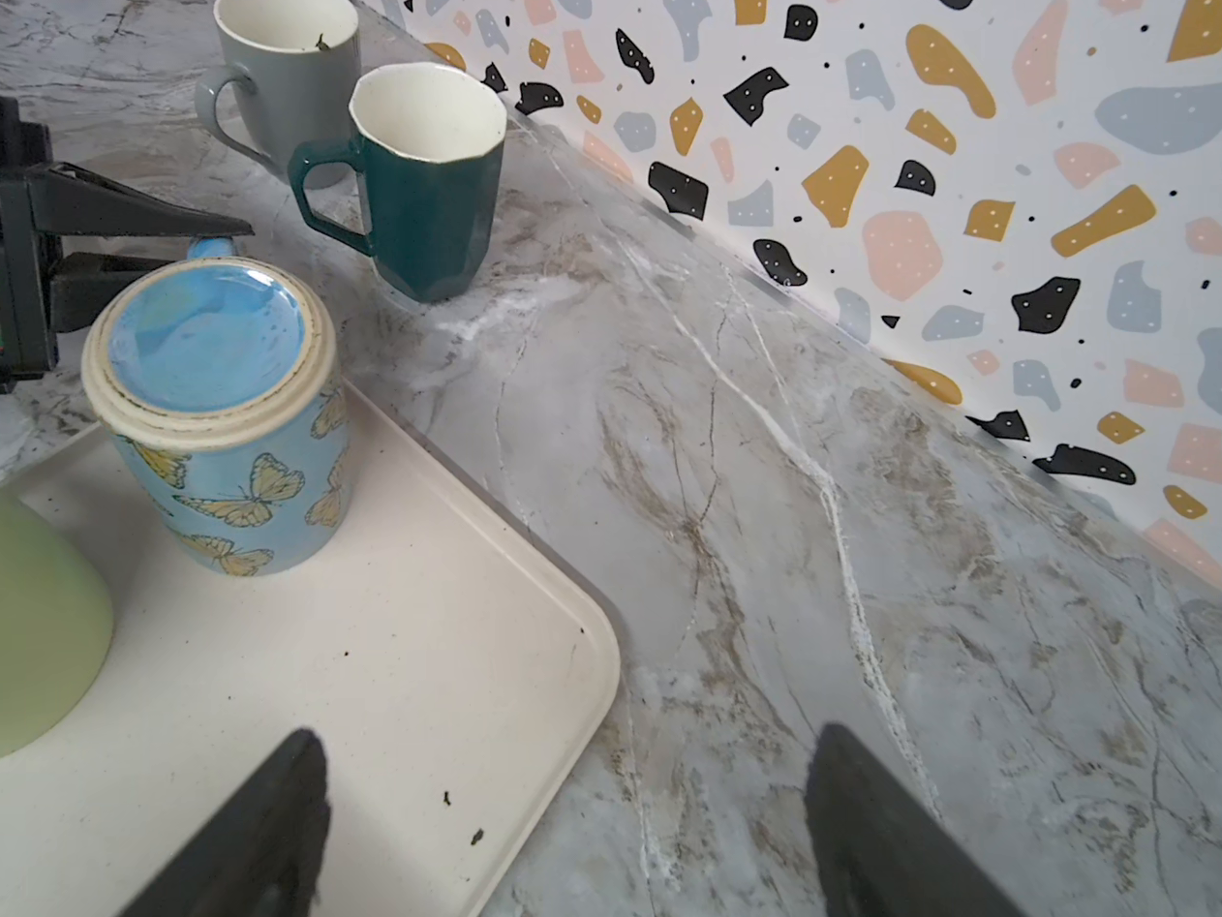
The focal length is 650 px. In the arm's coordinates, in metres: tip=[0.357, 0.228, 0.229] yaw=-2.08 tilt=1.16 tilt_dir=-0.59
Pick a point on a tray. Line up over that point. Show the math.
Tray: pixel (425, 642)
Going straight down, the gripper lands at: (464, 885)
Error right in the picture ≈ -0.026 m
Error up in the picture ≈ 0.086 m
Picture right, in the arm's axes = (cos(yaw), sin(yaw)) = (cos(-2.08), sin(-2.08)) = (-0.487, -0.873)
Picture up, in the arm's axes = (-sin(yaw), cos(yaw)) = (0.873, -0.487)
Move = error right × picture right + error up × picture up = -0.026 × (-0.487, -0.873) + 0.086 × (0.873, -0.487) = (0.088, -0.019) m
Goal = tip + move = (0.357, 0.228) + (0.088, -0.019) = (0.445, 0.209) m
Distance to move = √(0.088² + (-0.019)²) = 0.090 m
Lined up already (within 0.02 m)? 0.090 ≥ 0.02, so no
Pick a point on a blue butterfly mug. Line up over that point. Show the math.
Blue butterfly mug: pixel (212, 348)
Going straight down, the gripper lands at: (464, 885)
Error right in the picture ≈ -0.112 m
Error up in the picture ≈ 0.141 m
Picture right, in the arm's axes = (cos(yaw), sin(yaw)) = (cos(-2.08), sin(-2.08)) = (-0.487, -0.873)
Picture up, in the arm's axes = (-sin(yaw), cos(yaw)) = (0.873, -0.487)
Move = error right × picture right + error up × picture up = -0.112 × (-0.487, -0.873) + 0.141 × (0.873, -0.487) = (0.178, 0.029) m
Goal = tip + move = (0.357, 0.228) + (0.178, 0.029) = (0.535, 0.257) m
Distance to move = √(0.178² + 0.029²) = 0.180 m
Lined up already (within 0.02 m)? 0.180 ≥ 0.02, so no
